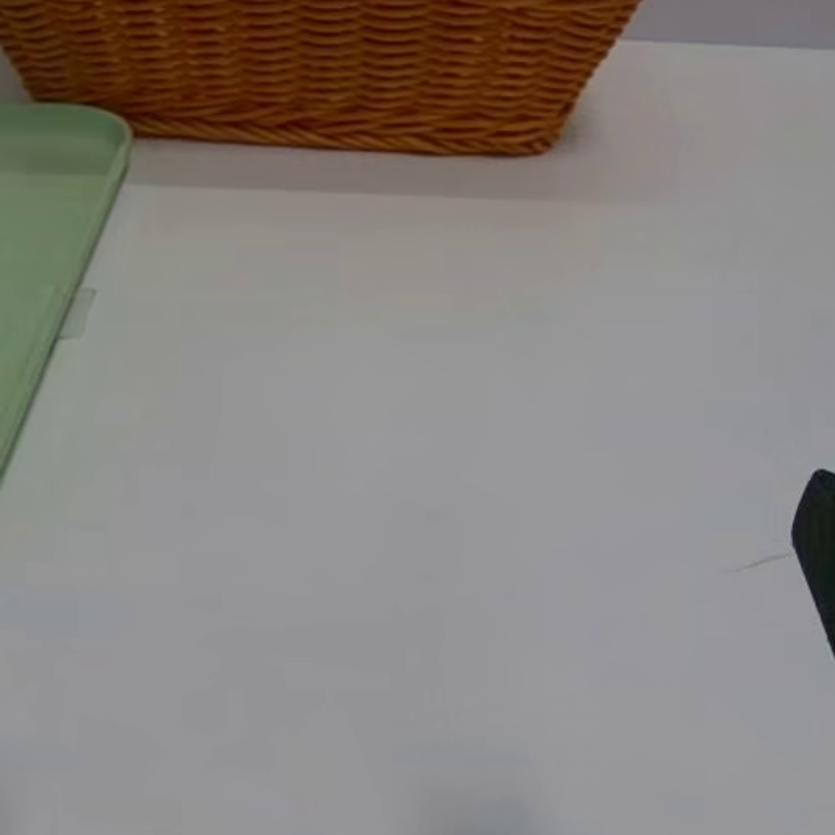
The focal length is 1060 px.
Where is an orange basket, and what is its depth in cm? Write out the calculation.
Location: (348, 53)
Edges: (7, 56), (603, 56)
Size in pixels = 603 - 7 = 596 px
Actual size ≈ 23.6 cm
Distance from the camera = focal length · actual size / size in pixels = 1060 · 23.6 / 596 = 42.0 cm
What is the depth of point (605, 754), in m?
0.22
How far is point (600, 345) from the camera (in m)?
0.34
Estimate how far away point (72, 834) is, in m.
0.21
